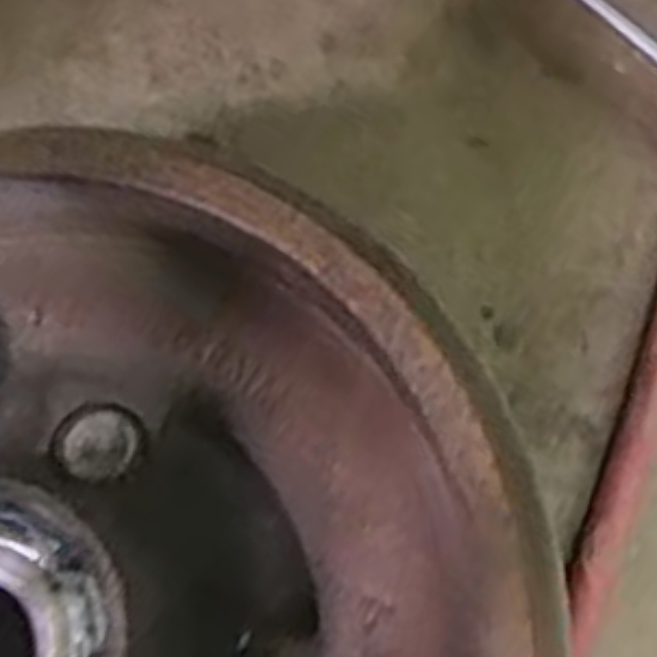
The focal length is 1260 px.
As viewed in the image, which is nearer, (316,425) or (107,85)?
(316,425)

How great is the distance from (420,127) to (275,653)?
163 millimetres

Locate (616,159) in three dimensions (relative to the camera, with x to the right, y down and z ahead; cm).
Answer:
(8.9, -5.2, 37.9)

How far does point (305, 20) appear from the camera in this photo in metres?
0.40

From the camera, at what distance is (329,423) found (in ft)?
1.02

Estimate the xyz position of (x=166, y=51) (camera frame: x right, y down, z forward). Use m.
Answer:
(-0.051, -0.088, 0.397)

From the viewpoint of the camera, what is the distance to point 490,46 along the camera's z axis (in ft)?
1.28

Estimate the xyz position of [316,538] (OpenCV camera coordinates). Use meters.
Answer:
(-0.002, 0.049, 0.306)

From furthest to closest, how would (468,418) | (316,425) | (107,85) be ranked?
(107,85), (316,425), (468,418)

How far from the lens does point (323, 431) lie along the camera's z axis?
31.0cm

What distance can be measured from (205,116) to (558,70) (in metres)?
0.11

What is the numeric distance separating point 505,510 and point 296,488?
0.07 metres

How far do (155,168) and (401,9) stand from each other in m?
0.14

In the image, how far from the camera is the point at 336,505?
12.05 inches

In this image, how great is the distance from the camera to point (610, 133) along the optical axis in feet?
1.25

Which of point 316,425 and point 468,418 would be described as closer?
point 468,418

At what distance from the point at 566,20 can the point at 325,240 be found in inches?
6.25

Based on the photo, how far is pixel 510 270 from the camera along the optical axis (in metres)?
0.37

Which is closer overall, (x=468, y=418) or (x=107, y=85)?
(x=468, y=418)

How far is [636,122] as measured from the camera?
382mm

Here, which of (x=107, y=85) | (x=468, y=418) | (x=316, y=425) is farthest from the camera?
(x=107, y=85)

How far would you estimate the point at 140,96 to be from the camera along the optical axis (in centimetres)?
39.3
